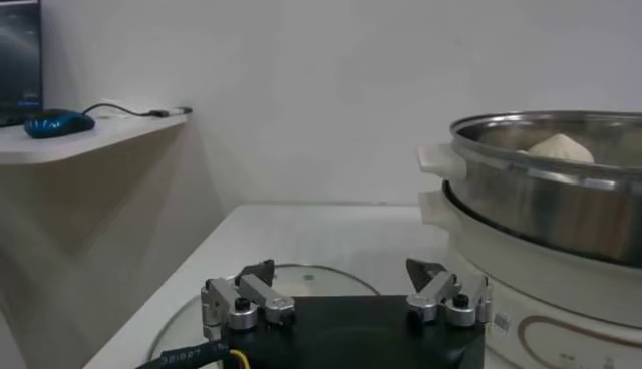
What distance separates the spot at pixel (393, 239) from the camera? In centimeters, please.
58.1 centimeters
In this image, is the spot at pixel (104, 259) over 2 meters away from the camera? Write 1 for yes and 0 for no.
0
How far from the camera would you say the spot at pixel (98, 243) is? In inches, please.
33.8 inches
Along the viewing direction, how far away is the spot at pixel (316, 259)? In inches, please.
21.0 inches
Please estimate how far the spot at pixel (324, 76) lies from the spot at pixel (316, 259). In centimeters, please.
35.6 centimeters
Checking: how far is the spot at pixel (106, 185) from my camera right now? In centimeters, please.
79.8 centimeters
